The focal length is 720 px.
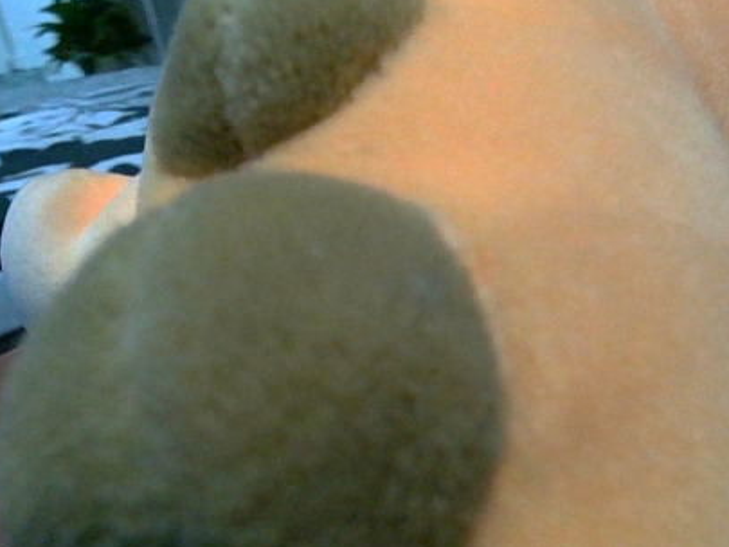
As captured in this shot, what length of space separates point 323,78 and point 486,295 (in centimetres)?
2.5

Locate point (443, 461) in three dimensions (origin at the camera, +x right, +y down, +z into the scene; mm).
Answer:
(6, 14, 53)

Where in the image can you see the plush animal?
(652,317)

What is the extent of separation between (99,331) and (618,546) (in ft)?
0.14

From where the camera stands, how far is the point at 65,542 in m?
0.05

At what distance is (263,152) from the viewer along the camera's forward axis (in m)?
0.07

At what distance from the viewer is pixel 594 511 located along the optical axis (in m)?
0.06

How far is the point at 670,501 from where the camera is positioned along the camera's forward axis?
5.5 cm

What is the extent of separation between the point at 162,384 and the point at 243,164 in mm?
26

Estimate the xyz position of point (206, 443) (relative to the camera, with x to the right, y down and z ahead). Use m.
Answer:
(-0.011, 0.012, 0.050)

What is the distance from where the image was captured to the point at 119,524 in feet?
0.17

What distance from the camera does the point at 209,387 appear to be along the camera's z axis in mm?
51

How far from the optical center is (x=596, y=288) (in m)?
0.06

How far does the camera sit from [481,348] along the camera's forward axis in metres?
0.06

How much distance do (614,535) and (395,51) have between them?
48 mm
